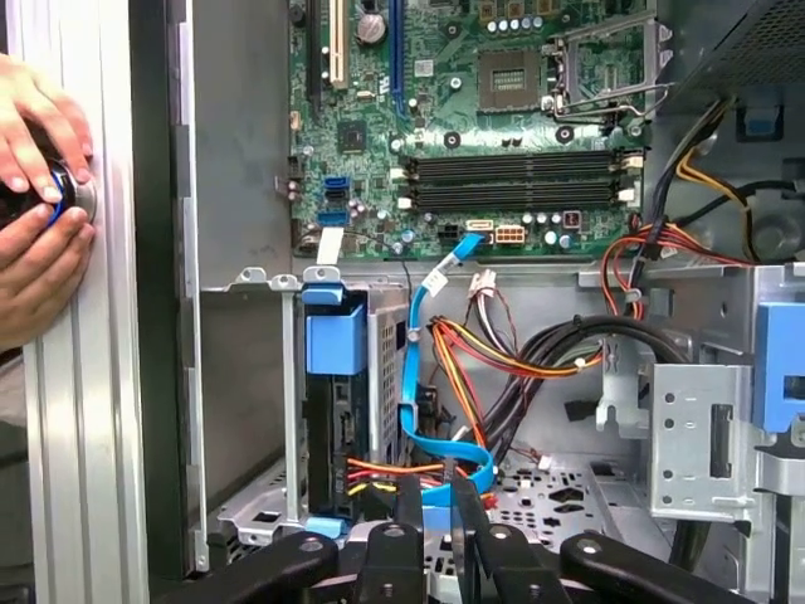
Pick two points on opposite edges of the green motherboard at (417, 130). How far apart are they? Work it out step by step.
Actual span ≈ 24.9 cm
Opposite edges: (291, 130), (648, 130)
Span in the image = 648 − 291 = 357 px
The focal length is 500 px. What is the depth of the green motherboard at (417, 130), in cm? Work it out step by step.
Distance from the camera = focal length × actual span / span in the image = 500 × 24.9 / 357 = 34.9 cm
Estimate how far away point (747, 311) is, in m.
0.190
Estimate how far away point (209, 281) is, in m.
0.285
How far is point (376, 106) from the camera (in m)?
0.359
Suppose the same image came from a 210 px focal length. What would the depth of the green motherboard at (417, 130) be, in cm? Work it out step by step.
Distance from the camera = focal length × actual span / span in the image = 210 × 24.9 / 357 = 14.6 cm
